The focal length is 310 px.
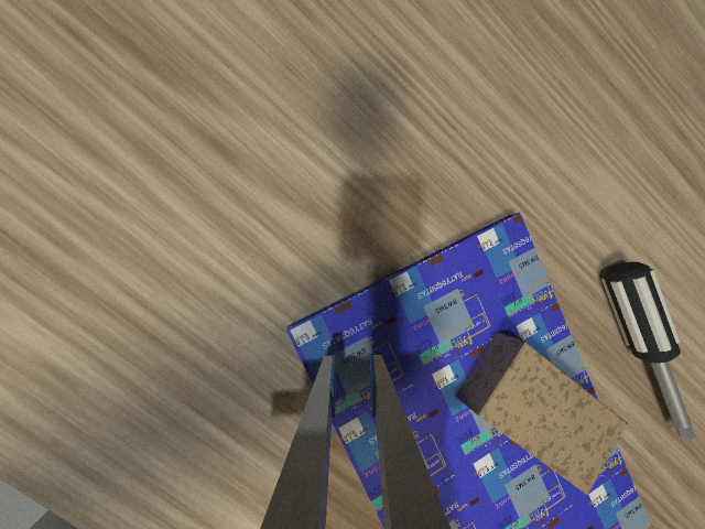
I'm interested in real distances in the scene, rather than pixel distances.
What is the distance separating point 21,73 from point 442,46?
9.12 inches

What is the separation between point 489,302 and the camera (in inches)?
7.37

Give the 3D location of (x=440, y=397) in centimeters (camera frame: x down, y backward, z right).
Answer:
(7.9, -18.1, 5.2)

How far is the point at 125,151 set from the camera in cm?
16.2

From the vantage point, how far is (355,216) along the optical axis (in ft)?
0.604

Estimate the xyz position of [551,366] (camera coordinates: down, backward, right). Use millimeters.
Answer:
(55, -166, 108)

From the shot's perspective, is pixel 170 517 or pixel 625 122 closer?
pixel 170 517

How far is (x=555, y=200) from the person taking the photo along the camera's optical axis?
0.208m

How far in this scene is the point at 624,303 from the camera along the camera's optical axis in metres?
0.199

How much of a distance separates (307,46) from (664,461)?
37.6 centimetres

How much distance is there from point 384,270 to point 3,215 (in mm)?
200

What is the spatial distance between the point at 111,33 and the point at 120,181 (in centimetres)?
7.8

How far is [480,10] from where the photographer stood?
0.652 ft

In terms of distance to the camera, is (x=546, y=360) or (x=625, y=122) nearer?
(x=546, y=360)

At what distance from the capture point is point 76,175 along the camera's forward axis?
0.158 meters

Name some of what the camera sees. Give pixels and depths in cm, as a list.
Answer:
- box (542, 410): 16.5 cm
- screwdriver (648, 331): 19.6 cm
- book (433, 364): 18.1 cm

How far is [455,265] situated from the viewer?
0.601 feet
